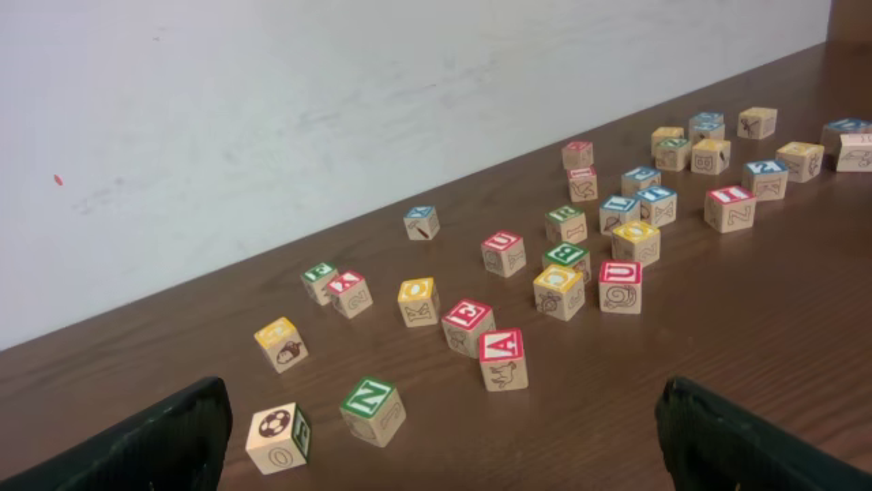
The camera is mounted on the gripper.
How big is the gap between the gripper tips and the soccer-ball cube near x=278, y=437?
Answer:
~23.1 cm
